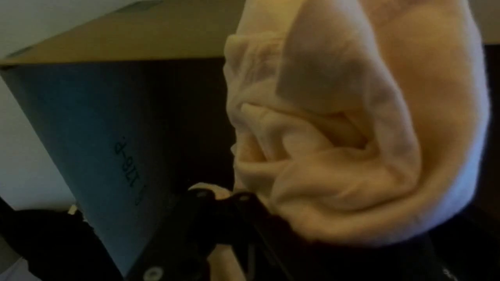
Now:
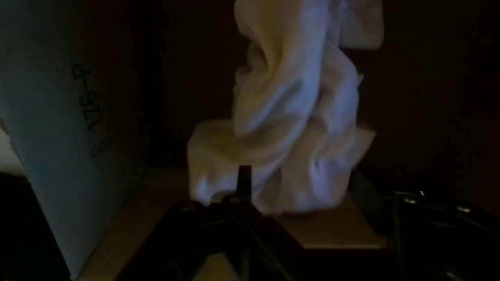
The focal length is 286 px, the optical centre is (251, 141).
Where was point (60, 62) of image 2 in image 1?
[106, 146]
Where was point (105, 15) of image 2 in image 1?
[129, 95]
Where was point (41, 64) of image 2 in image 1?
[96, 154]
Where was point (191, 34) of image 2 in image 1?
[194, 84]
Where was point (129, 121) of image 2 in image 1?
[156, 167]
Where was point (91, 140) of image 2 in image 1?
[133, 193]
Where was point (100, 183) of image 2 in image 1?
[144, 223]
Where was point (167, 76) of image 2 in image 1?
[179, 119]
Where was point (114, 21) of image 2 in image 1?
[135, 95]
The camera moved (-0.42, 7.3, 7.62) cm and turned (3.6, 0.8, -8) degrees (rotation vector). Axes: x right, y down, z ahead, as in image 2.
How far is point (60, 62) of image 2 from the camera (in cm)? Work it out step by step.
Match in image 1: (106, 146)
Lens distortion: small
Corrected for the turn = (106, 146) rotated by (-3.6, -0.8, 8) degrees = (100, 143)
Disparity in y = 143 − 62 = 81 px
Pixels from centre = 143 − 141 = 2 px
Depth = (focal length × move down − pixels from centre × move ahead) ÷ disparity = (286 × 7.3 − 2 × 7.62) ÷ 81 = (2087.8 − 15.24) ÷ 81 = 2072.56 ÷ 81 = 25.6 cm
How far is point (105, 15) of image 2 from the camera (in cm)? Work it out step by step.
Match in image 1: (129, 95)
Lens distortion: small
Corrected for the turn = (129, 95) rotated by (-3.6, -0.8, 8) degrees = (132, 96)
Disparity in y = 96 − 15 = 81 px
Pixels from centre = 96 − 141 = -45 px
Depth = (focal length × move down − pixels from centre × move ahead) ÷ disparity = (286 × 7.3 − (-45) × 7.62) ÷ 81 = (2087.8 − (-342.9)) ÷ 81 = 2430.7 ÷ 81 = 30.0 cm
